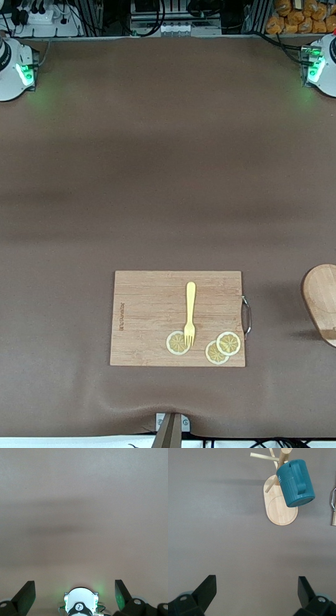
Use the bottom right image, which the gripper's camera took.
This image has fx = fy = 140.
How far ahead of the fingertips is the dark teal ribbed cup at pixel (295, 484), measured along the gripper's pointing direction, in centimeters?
~17.3 cm
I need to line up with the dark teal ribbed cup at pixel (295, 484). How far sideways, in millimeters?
79 mm to the right
